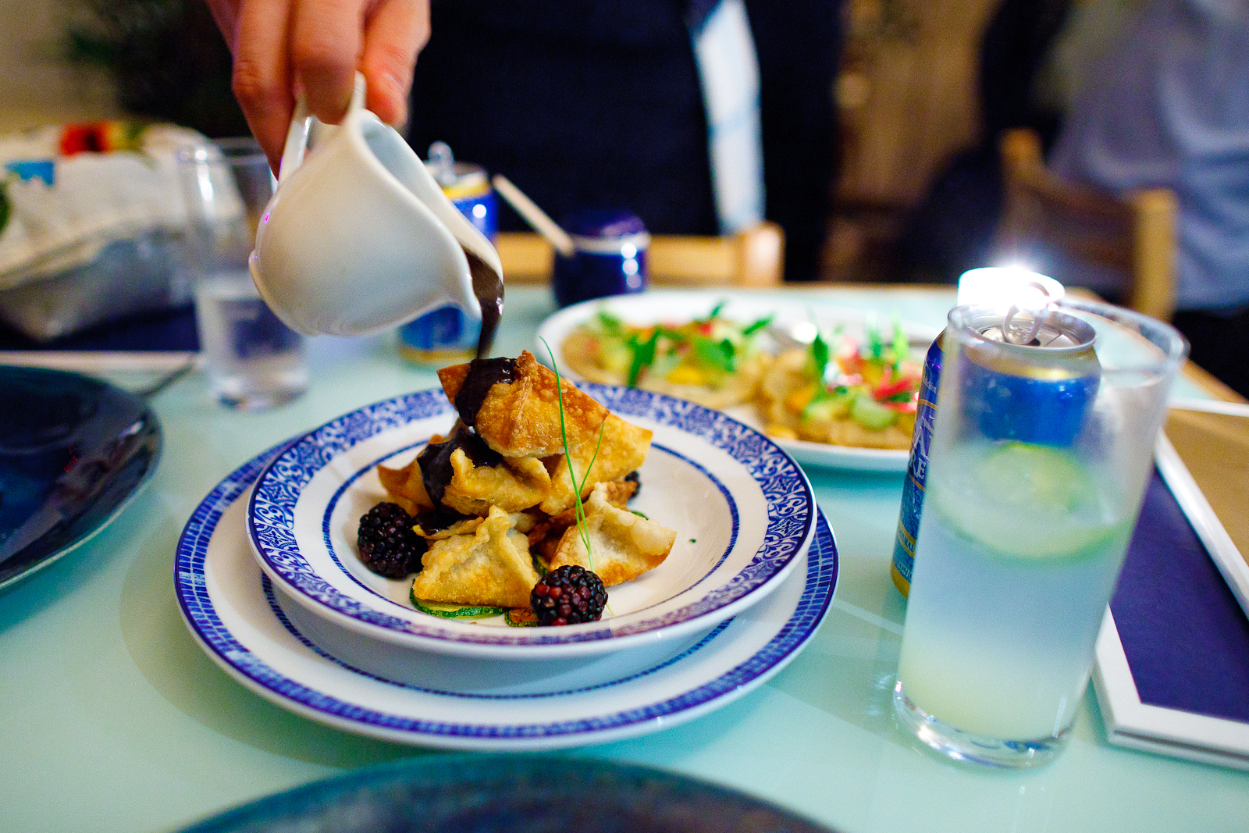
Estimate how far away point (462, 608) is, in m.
0.366
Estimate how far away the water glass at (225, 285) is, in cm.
55.3
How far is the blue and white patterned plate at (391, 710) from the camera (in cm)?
31.5
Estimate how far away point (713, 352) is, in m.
0.586
